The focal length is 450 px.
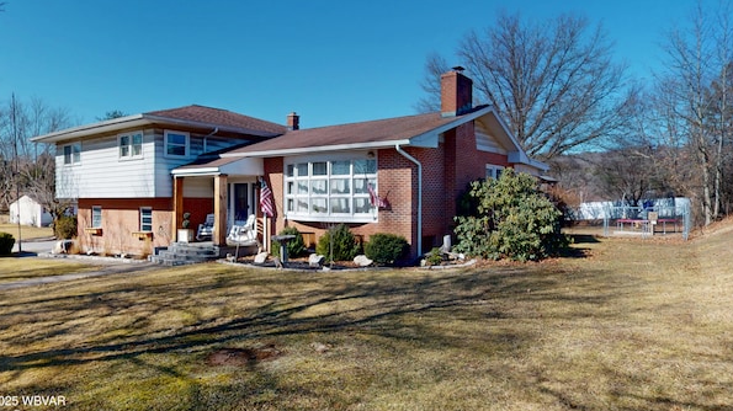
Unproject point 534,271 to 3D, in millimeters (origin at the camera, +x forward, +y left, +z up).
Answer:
(10351, -3910, -1536)

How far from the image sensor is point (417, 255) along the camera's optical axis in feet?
41.9

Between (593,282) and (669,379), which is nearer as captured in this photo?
(669,379)

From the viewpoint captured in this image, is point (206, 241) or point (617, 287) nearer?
point (617, 287)

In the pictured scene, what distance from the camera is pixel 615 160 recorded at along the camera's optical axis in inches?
1342

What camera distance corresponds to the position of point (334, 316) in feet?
22.7

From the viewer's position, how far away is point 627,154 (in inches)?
1128

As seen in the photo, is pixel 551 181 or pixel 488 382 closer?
pixel 488 382

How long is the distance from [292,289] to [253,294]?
0.80 m

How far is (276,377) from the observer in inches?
175

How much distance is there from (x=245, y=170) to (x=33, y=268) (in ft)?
25.0

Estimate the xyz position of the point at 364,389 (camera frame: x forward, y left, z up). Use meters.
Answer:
(4.10, 0.02, -1.68)

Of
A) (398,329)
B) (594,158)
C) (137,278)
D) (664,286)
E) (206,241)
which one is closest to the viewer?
(398,329)

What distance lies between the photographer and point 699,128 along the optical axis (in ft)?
65.9

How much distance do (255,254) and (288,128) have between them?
32.3 feet

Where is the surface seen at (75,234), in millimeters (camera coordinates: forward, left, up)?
(22350, 14380, -1426)

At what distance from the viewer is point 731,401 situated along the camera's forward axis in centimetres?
356

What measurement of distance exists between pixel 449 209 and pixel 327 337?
8.93 meters

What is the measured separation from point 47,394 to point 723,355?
679 cm

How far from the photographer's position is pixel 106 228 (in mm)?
19805

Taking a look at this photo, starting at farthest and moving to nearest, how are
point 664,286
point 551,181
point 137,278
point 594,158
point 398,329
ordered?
point 594,158 → point 551,181 → point 137,278 → point 664,286 → point 398,329

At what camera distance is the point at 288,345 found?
5.49m

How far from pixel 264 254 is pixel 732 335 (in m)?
11.2
